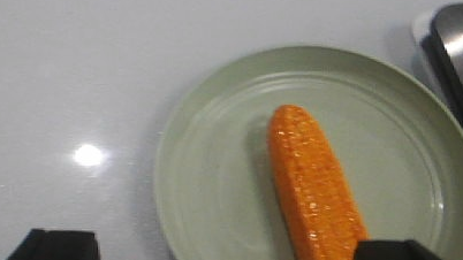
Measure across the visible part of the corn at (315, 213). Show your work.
Real size ≈ 4.0 cm
Edge pixels: (286, 222), (353, 202)
Apparent size = √((353 - 286)² + (222 - 202)²) = 70 px
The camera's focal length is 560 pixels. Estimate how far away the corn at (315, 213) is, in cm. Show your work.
Depth = focal length · real size / apparent size = 560 · 4.0 / 70 = 32.0 cm
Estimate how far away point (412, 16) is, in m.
0.445
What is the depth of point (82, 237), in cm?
10.7
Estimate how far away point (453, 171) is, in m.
0.358
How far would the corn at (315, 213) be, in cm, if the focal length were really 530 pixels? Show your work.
Depth = focal length · real size / apparent size = 530 · 4.0 / 70 = 30.3 cm
